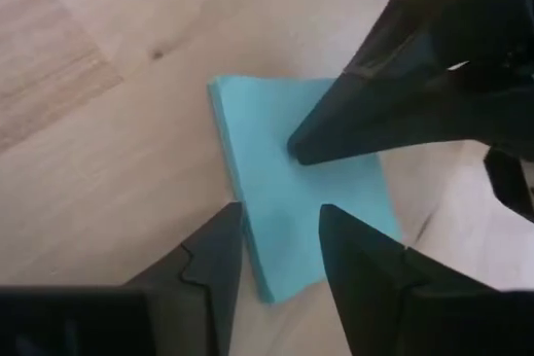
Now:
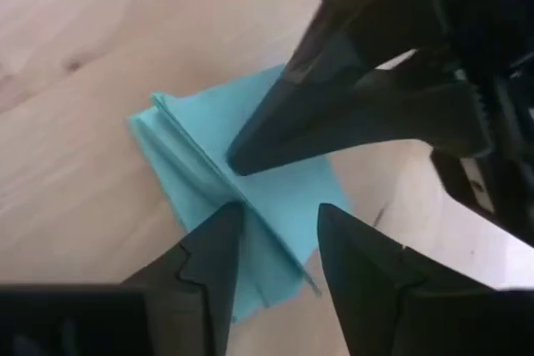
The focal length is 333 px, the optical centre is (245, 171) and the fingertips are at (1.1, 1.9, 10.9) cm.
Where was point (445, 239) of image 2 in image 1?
[489, 249]
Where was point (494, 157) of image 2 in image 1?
out of view
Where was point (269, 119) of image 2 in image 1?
[334, 108]
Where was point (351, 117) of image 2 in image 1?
[420, 111]
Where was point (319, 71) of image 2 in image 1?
[394, 67]
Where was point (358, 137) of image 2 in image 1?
[422, 135]
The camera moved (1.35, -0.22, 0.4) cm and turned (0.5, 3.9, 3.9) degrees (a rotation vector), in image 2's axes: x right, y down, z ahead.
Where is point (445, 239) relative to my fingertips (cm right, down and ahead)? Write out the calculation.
Match in image 1: (489, 249)
Lens distortion: small, but the point shifts too little to triangulate reliably
Depth: about 20.8 cm
Right of the camera = (x - centre x) * depth / focal length = (445 - 245) * 20.8 / 333 = 12.5 cm
Down from the camera = (y - centre y) * depth / focal length = (239 - 171) * 20.8 / 333 = 4.2 cm
Offset = (right, down, depth) - fingertips = (12.5, 4.2, 20.8) - (1.1, 1.9, 10.9) = (11.4, 2.3, 9.9) cm
Is that point where the fingertips would close? no
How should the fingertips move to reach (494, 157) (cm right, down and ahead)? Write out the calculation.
Match in image 1: out of view, so can't triangulate
Depth: about 12.4 cm
Right of the camera = (x - centre x) * depth / focal length = (494 - 245) * 12.4 / 333 = 9.3 cm
Down from the camera = (y - centre y) * depth / focal length = (157 - 171) * 12.4 / 333 = -0.5 cm
Offset = (right, down, depth) - fingertips = (9.3, -0.5, 12.4) - (1.1, 1.9, 10.9) = (8.2, -2.4, 1.5) cm
Is that point where the fingertips would close? no
